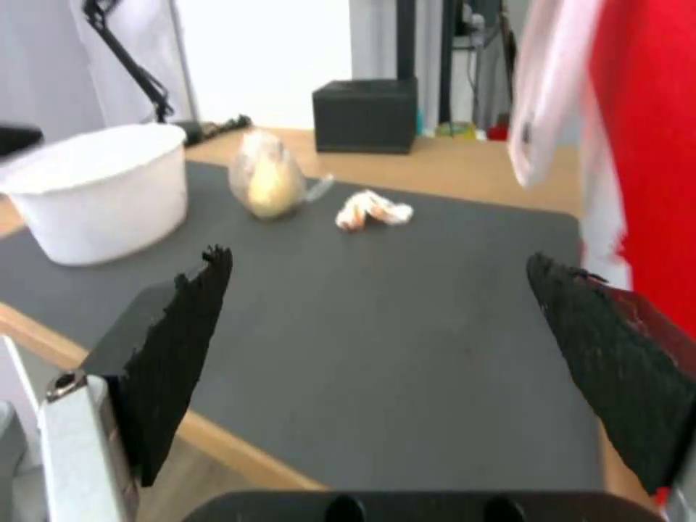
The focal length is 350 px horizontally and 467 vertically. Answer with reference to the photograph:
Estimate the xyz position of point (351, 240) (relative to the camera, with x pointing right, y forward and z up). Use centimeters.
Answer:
(0.4, 46.3, 1.8)

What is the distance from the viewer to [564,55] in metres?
0.17

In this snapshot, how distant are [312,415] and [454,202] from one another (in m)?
0.34

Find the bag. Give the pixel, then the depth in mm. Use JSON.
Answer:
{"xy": [645, 146], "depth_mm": 162}

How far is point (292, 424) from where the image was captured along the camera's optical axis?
275 millimetres

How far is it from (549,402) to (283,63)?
84.4 cm

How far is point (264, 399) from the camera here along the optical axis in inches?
11.61

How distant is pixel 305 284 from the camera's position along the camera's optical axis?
1.321 ft

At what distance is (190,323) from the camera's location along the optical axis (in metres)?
0.10

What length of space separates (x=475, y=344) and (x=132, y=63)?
939 mm

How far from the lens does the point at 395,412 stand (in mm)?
274

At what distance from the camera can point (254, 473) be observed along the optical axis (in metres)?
0.26

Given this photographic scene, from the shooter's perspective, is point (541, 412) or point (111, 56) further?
point (111, 56)

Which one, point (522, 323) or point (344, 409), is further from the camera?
point (522, 323)

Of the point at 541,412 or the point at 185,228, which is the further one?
the point at 185,228

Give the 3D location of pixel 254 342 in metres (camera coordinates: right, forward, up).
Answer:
(-0.091, 0.342, -0.061)

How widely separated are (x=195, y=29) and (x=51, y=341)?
83.9cm

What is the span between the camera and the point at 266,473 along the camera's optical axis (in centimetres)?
25.8
